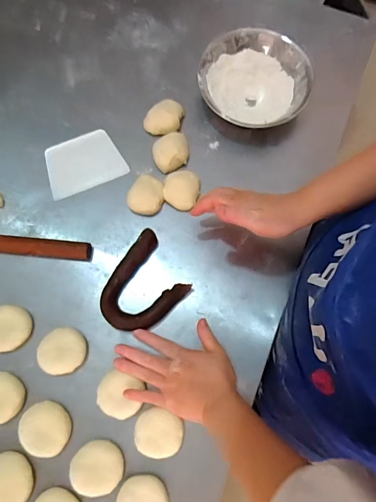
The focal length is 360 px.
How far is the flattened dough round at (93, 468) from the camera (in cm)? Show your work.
Edges: (96, 439), (96, 497)
True size: about 7.8 cm
Apparent size = 497 - 439 = 58 px
Distance from the camera = focal length * true size / apparent size = 360 * 7.8 / 58 = 48.4 cm
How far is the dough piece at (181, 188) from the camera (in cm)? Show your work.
Edges: (181, 170), (181, 211)
True size: about 6.7 cm
Apparent size = 211 - 170 = 41 px
Distance from the camera = focal length * true size / apparent size = 360 * 6.7 / 41 = 58.8 cm
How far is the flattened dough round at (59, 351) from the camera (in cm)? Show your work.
Edges: (36, 351), (88, 351)
True size: about 7.5 cm
Apparent size = 88 - 36 = 52 px
Distance from the camera = focal length * true size / apparent size = 360 * 7.5 / 52 = 51.9 cm
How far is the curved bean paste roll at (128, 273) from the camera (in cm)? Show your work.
Edges: (158, 243), (100, 302)
True size: about 12.7 cm
Apparent size = sqrt((158 - 100)^2 + (302 - 243)^2) = 83 px
Distance from the camera = focal length * true size / apparent size = 360 * 12.7 / 83 = 55.1 cm
